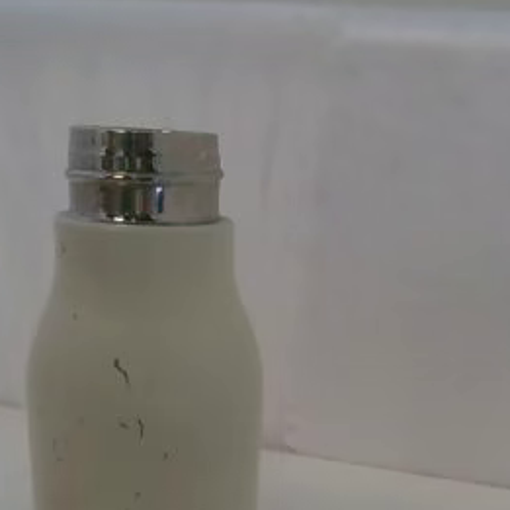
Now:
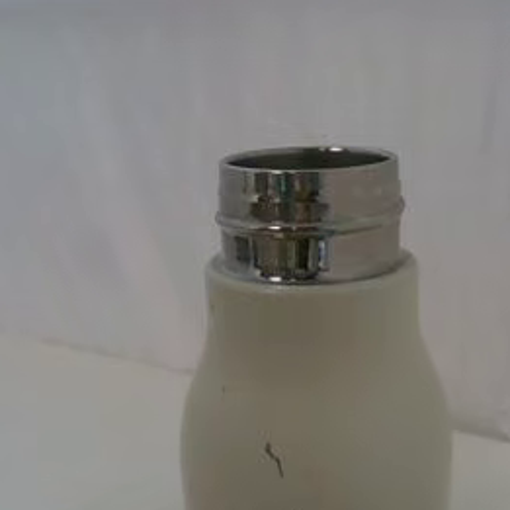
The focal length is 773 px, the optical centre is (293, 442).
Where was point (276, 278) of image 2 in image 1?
[119, 219]
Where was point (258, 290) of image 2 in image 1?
[105, 228]
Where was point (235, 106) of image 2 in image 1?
[31, 139]
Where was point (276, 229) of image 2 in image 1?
[119, 178]
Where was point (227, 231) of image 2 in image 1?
[77, 181]
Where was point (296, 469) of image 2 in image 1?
[139, 381]
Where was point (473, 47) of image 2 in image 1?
[253, 101]
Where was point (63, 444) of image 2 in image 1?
out of view
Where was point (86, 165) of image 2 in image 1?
out of view
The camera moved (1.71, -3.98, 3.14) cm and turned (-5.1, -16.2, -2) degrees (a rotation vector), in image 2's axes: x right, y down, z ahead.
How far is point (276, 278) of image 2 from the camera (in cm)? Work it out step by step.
In image 1: (119, 219)
Lens distortion: small
With the camera's turn undone = (119, 219) rotated by (5.1, 16.2, 2) degrees = (348, 145)
Shift in y = 145 − 278 = -133 px
Pixels from centre = 145 − 442 = -297 px
Depth = (focal length × move down − pixels from centre × move ahead) ÷ shift = (773 × (-3.98) − (-297) × 3.14) ÷ (-133) = (-3076.54 − (-932.58)) ÷ (-133) = -2143.96 ÷ (-133) = 16.1 cm
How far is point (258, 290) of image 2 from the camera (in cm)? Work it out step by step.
In image 1: (105, 228)
Lens distortion: small
With the camera's turn undone = (105, 228) rotated by (5.1, 16.2, 2) degrees = (334, 156)
Shift in y = 156 − 290 = -134 px
Pixels from centre = 156 − 442 = -286 px
Depth = (focal length × move down − pixels from centre × move ahead) ÷ shift = (773 × (-3.98) − (-286) × 3.14) ÷ (-134) = (-3076.54 − (-898.04)) ÷ (-134) = -2178.5 ÷ (-134) = 16.3 cm
